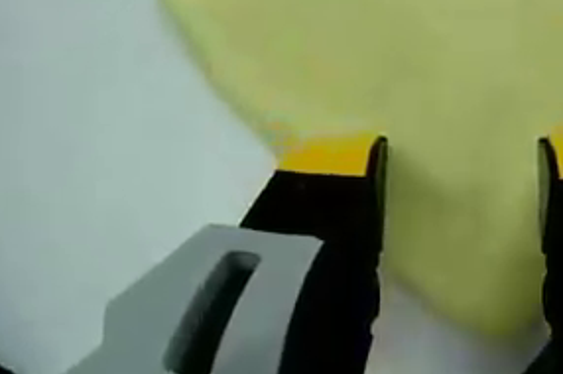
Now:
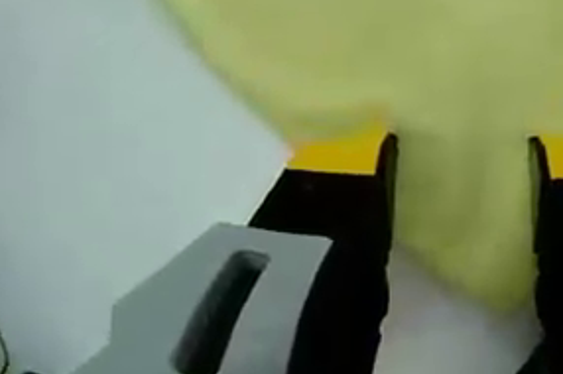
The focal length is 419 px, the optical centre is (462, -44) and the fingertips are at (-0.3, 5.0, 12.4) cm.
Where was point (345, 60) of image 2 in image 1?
[351, 92]
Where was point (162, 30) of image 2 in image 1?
[165, 43]
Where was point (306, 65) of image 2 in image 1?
[312, 95]
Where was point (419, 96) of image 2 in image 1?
[419, 130]
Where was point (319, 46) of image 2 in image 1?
[327, 78]
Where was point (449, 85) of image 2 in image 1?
[450, 122]
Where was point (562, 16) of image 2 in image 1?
[562, 68]
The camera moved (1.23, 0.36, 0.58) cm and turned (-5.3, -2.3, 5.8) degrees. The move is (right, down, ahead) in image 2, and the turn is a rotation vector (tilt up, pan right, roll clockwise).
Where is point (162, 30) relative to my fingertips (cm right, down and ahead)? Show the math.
In image 1: (165, 43)
Lens distortion: too large to triangulate
Depth ≈ 13.8 cm
Right of the camera ≈ -12.3 cm
Down from the camera ≈ 3.0 cm
Offset = (right, down, depth) - fingertips = (-12.3, 3.0, 13.8) - (-0.3, 5.0, 12.4) = (-12.0, -2.0, 1.4) cm
Between the fingers? no
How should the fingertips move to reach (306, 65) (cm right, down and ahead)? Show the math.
In image 1: (312, 95)
Lens distortion: significant, but it mostly cancels in the depth
Without the rotation = (312, 95) rotated by (5.3, 2.3, -5.8) degrees = (347, 65)
Shift in x = 347 - 306 = 41 px
Pixels from centre = 347 - 462 = -115 px
Depth = (focal length * move right - pixels from centre * move ahead) / shift = (419 * 1.23 - (-115) * 0.58) / 41 = (515.37 - (-66.7)) / 41 = 582.07 / 41 = 14.2 cm
Right of the camera ≈ -5.7 cm
Down from the camera ≈ 4.0 cm
Offset = (right, down, depth) - fingertips = (-5.7, 4.0, 14.2) - (-0.3, 5.0, 12.4) = (-5.4, -1.0, 1.8) cm
Between the fingers? no
